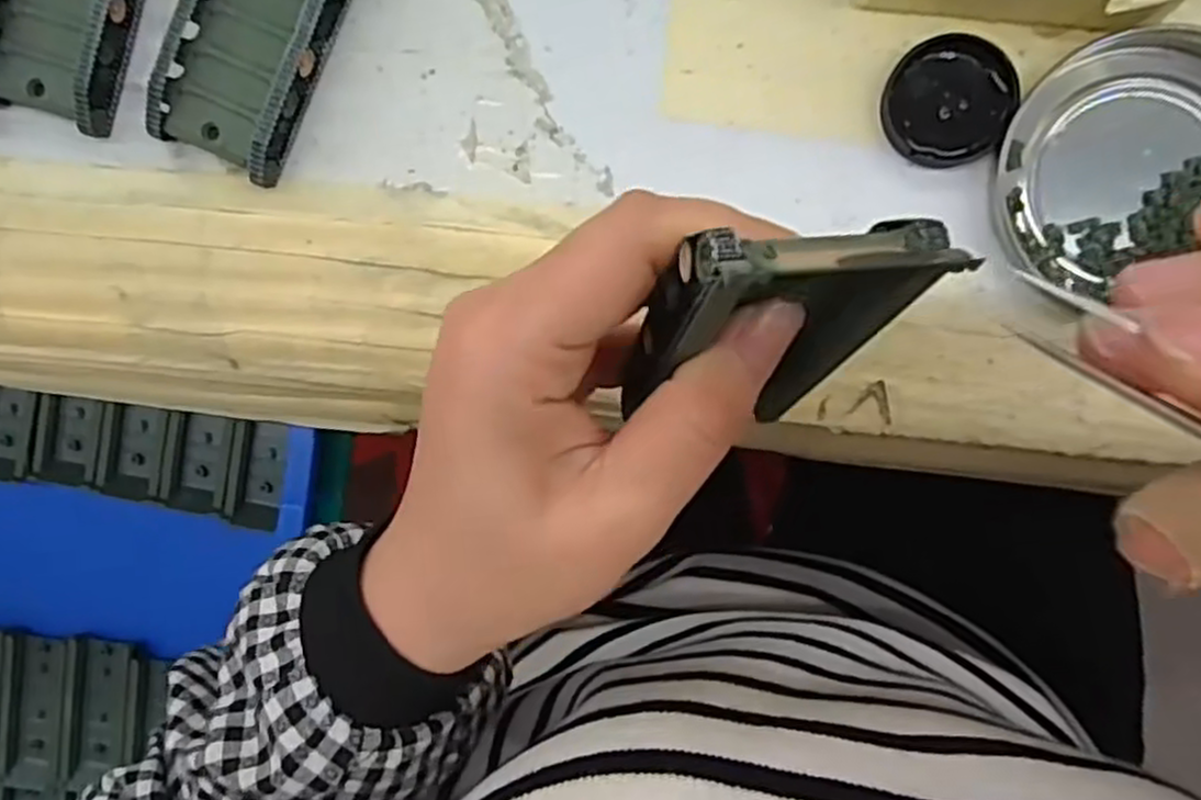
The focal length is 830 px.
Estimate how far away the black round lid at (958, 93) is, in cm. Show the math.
Endpoints: (880, 101), (1020, 101)
Actual size ≈ 4.1 cm
Apparent size = 1020 − 880 = 140 px
Distance = focal length × actual size ÷ apparent size = 830 × 4.1 ÷ 140 = 24.3 cm
